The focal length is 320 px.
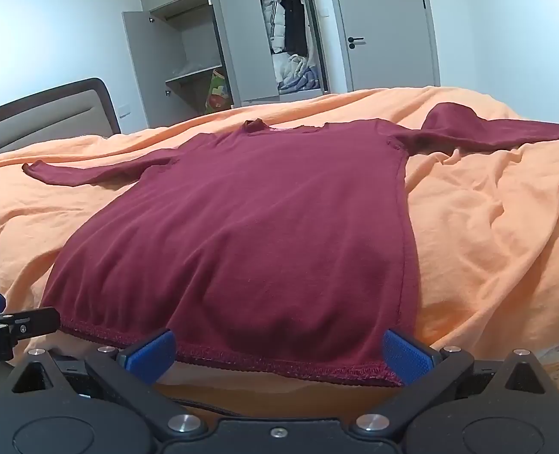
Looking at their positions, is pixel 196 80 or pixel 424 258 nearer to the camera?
pixel 424 258

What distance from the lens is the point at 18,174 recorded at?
0.534m

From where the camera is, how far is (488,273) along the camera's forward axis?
195mm

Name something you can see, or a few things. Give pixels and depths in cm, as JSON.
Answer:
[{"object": "wardrobe", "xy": [233, 43], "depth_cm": 279.3}]

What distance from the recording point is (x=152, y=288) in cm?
23.6

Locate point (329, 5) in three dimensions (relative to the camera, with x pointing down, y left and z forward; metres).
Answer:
(-2.112, -0.464, 2.473)

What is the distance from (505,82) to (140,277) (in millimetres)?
2813

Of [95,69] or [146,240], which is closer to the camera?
[146,240]

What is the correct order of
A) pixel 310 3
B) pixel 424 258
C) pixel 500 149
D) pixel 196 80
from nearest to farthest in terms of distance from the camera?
pixel 424 258, pixel 500 149, pixel 310 3, pixel 196 80

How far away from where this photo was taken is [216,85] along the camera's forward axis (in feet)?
10.141

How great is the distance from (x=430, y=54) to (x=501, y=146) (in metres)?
2.863

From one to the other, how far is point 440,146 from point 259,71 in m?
2.916

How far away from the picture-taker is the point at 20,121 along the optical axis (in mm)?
1372

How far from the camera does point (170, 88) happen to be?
10.663 feet

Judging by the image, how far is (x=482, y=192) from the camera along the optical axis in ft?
0.930

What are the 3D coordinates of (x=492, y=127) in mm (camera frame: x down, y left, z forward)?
(-175, -356, 433)

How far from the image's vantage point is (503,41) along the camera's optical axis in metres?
1.712

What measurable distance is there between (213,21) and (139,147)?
7.506 feet
